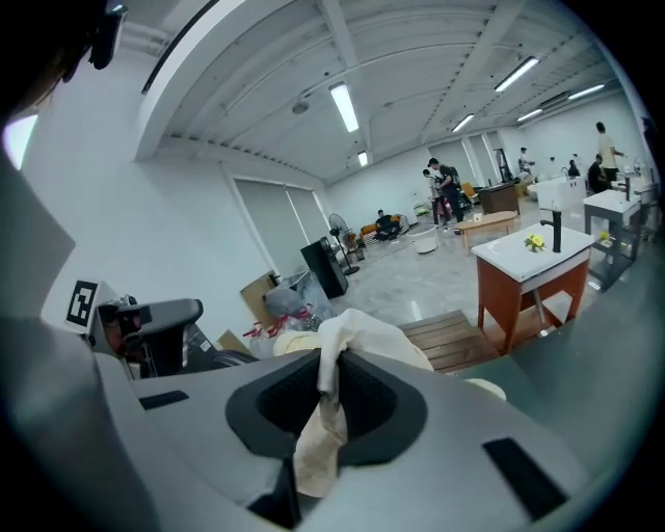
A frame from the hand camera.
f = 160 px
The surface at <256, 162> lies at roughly 2.1 metres from the camera.
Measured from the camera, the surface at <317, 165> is 3.6 metres away.
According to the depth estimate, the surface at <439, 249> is 2.6 metres from the camera.
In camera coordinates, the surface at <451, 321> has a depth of 1.1 metres.
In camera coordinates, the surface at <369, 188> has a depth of 4.7 metres.
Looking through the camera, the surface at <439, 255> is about 2.4 metres away.
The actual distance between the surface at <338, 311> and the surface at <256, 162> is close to 2.7 metres.
